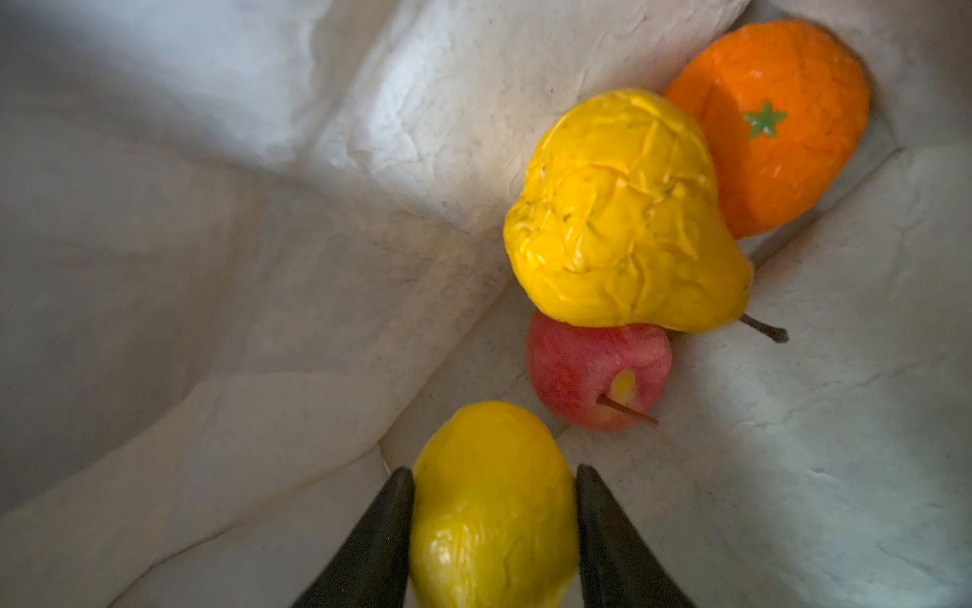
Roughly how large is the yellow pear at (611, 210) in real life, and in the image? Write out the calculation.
Actual span ≈ 6.2 cm
Endpoints: (574, 108), (653, 324)
Apparent span = √((653 - 574)² + (324 - 108)²) = 230 px
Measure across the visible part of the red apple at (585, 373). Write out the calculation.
Actual span ≈ 5.9 cm
Endpoints: (527, 366), (666, 383)
Apparent span = √((666 - 527)² + (383 - 366)²) = 140 px
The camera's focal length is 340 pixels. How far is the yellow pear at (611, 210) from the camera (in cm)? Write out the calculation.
Depth = focal length × actual span / apparent span = 340 × 6.2 / 230 = 9.2 cm
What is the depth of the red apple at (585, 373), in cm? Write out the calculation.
Depth = focal length × actual span / apparent span = 340 × 5.9 / 140 = 14.3 cm
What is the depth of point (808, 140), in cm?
10.2
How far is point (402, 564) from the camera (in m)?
0.080
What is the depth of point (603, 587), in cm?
6.3
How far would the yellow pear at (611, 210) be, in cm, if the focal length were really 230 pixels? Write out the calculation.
Depth = focal length × actual span / apparent span = 230 × 6.2 / 230 = 6.2 cm
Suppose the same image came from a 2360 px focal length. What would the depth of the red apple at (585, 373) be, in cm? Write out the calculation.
Depth = focal length × actual span / apparent span = 2360 × 5.9 / 140 = 99.5 cm
